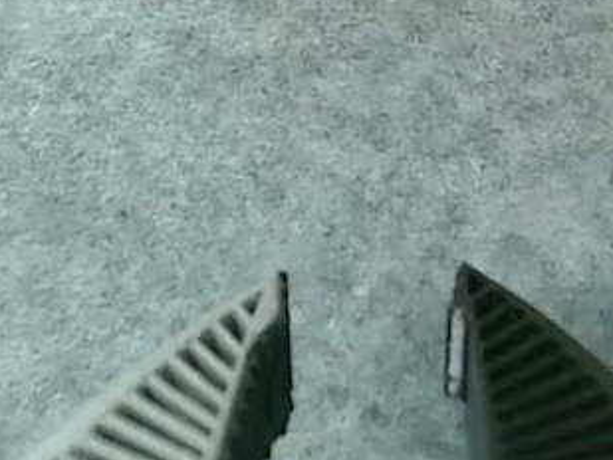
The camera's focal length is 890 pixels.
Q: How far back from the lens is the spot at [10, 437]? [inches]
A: 7.9 inches
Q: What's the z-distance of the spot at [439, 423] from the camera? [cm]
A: 18.7 centimeters
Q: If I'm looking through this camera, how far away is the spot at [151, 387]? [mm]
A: 105 millimeters
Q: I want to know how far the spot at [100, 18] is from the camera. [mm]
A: 232 millimeters
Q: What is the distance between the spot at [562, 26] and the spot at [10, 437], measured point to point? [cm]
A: 15.5 centimeters
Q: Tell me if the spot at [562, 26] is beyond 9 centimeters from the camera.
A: yes
